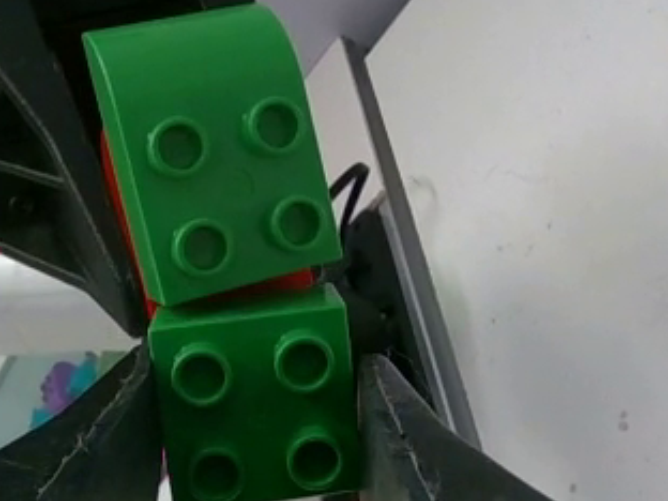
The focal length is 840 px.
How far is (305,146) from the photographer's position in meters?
0.140

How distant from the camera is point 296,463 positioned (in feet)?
0.456

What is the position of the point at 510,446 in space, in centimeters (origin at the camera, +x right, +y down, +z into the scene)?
(9.0, 10.1, 43.5)

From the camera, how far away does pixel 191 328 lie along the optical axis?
0.134 metres

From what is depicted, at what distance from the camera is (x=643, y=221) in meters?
0.407

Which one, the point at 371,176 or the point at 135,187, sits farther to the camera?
the point at 371,176

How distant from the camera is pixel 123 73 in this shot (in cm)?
13.5

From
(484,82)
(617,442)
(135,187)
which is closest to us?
(135,187)

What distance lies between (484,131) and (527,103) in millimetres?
36

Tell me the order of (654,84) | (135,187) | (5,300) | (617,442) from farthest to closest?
(5,300) > (654,84) > (617,442) > (135,187)

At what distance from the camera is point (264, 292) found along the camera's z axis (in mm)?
145

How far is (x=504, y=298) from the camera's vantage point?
47.3 centimetres

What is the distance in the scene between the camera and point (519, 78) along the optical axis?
519 millimetres

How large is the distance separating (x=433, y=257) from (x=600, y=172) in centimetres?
13.0

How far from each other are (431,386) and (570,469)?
0.351 feet

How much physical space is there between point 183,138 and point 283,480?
5.9 cm

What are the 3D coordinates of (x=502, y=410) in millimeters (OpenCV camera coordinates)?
(89, 85, 449)

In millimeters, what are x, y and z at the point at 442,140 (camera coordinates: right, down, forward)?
(71, -73, 566)

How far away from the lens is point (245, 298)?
14.4 cm

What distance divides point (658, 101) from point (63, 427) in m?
0.385

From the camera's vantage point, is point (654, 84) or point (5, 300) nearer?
point (654, 84)

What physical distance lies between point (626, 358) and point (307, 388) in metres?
0.293
